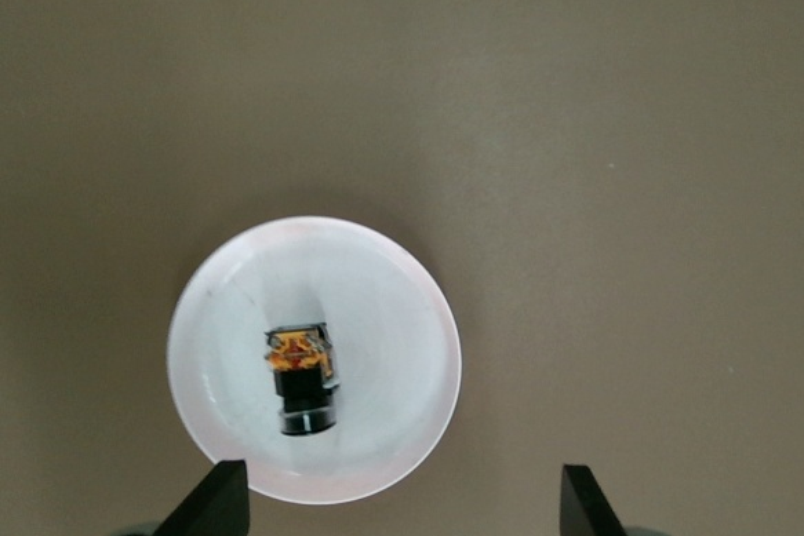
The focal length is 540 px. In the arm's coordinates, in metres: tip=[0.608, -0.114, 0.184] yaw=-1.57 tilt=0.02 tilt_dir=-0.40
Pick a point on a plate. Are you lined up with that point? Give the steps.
Plate: pixel (295, 270)
Going straight down, the gripper lands at: (423, 347)
Gap right in the image ≈ -0.081 m
Gap up in the image ≈ 0.051 m
Image right, in the arm's axes = (cos(yaw), sin(yaw)) = (cos(-1.57), sin(-1.57)) = (0.001, -1.000)
Image up, in the arm's axes = (-sin(yaw), cos(yaw)) = (1.000, 0.001)
Move = gap right × image right + gap up × image up = -0.081 × (0.001, -1.000) + 0.051 × (1.000, 0.001) = (0.051, 0.081) m
Goal = tip + move = (0.608, -0.114) + (0.051, 0.081) = (0.659, -0.033) m
Length of the move = √(0.051² + 0.081²) = 0.096 m
Lined up (within 0.02 m)? 0.096 ≥ 0.02, so no
